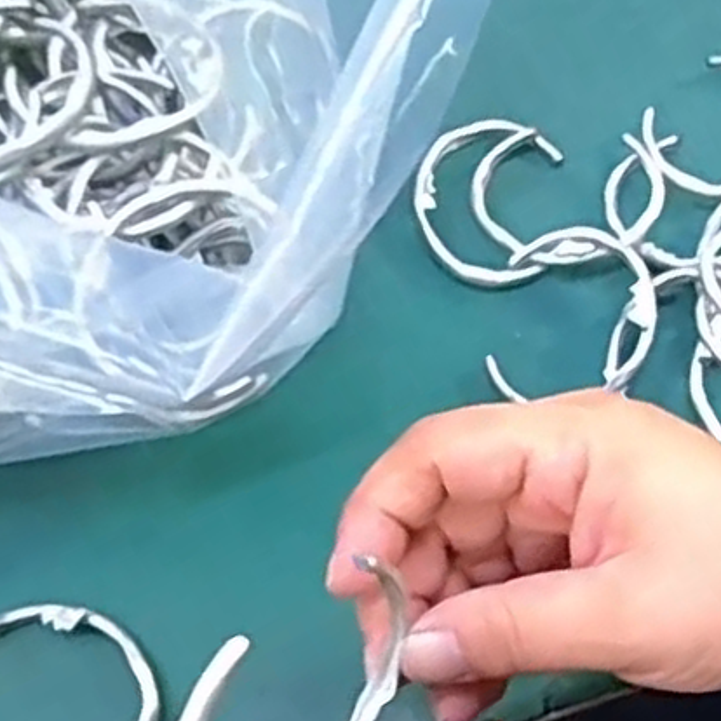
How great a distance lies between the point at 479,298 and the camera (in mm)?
374

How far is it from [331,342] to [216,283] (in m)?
0.070

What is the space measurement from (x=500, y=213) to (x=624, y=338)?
7.1 centimetres

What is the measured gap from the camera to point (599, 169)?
391mm

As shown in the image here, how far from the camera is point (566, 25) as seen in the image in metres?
0.429

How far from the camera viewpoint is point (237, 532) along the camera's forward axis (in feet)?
1.183

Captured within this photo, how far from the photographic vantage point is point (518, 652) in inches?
9.23

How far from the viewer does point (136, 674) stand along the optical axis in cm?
33.5

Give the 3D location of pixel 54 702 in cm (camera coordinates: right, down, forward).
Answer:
(-8.8, 10.1, 33.8)

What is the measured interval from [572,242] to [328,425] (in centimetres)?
10.3

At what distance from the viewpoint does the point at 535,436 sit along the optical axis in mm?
237

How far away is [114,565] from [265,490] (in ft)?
0.167

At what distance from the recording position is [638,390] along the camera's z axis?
13.97 inches

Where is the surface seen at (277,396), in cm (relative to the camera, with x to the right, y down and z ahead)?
(-2.6, 1.2, 37.6)

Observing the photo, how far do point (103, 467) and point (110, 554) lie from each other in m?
0.030

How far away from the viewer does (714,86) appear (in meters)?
0.398

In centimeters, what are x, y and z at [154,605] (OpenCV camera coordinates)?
(-6.2, 7.6, 35.1)

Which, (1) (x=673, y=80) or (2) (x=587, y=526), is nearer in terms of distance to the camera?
(2) (x=587, y=526)

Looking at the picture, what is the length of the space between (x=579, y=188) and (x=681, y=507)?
0.186 m
